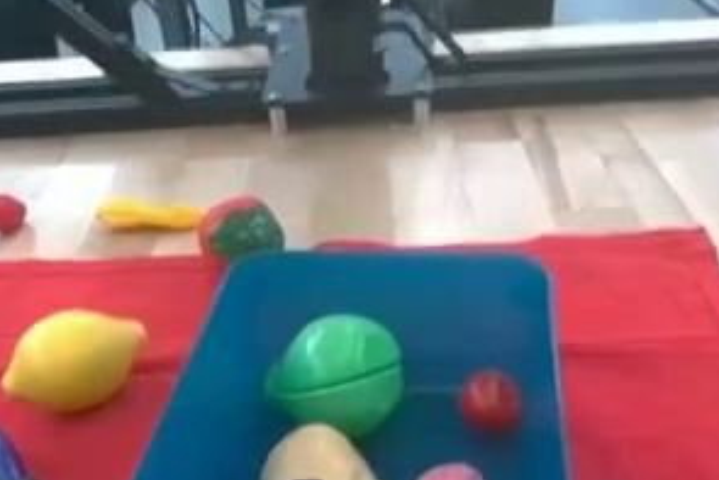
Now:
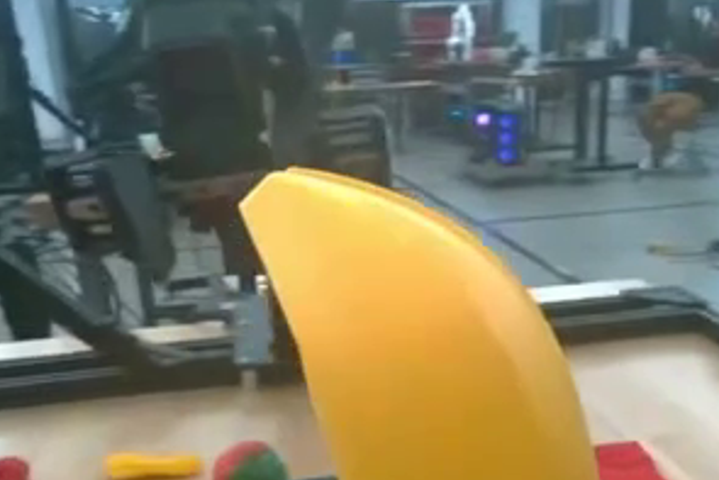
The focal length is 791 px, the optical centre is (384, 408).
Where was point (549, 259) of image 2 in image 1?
out of view
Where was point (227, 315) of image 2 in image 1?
[272, 40]
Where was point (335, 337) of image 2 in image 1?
moved
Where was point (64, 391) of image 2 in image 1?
[78, 120]
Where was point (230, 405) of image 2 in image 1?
[251, 149]
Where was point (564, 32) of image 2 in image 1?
out of view
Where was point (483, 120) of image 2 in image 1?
out of view
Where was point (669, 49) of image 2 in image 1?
out of view
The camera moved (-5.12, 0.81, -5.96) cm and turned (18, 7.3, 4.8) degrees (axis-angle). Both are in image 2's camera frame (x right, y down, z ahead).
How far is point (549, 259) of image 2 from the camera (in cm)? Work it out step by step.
Same point in image 1: out of view, so can't triangulate
Depth ≈ 411.4 cm
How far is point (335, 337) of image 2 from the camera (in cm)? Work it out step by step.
Same point in image 1: it moved, so can't triangulate
Depth ≈ 8.7 cm
